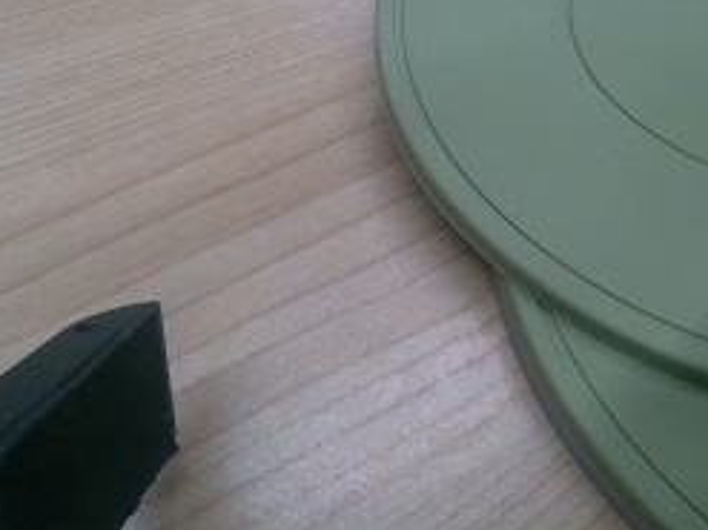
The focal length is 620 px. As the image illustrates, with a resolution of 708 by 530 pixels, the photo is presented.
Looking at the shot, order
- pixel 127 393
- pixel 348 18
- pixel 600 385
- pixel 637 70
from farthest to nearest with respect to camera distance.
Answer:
pixel 348 18 > pixel 637 70 > pixel 600 385 > pixel 127 393

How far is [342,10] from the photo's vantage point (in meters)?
0.16

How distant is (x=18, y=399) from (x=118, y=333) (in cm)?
1.5

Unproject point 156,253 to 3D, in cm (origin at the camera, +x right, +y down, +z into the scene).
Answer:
(-3.8, -0.2, 12.5)

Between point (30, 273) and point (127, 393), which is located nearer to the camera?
point (127, 393)

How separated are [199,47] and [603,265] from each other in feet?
0.34

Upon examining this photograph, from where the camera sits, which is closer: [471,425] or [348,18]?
[471,425]

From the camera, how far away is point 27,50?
0.494 feet

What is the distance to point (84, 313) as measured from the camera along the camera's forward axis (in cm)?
11.9

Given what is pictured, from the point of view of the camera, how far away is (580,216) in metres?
0.10

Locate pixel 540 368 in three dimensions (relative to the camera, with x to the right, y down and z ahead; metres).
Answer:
(0.032, 0.018, 0.103)

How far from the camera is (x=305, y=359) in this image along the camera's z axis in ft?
0.37

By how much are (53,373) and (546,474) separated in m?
0.08

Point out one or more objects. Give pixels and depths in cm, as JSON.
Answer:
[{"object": "top plate", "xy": [629, 227], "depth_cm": 9.4}]

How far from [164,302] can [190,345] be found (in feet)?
0.03

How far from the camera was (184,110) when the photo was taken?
0.14 meters

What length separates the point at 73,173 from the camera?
134 mm

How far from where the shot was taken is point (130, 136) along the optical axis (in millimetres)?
138
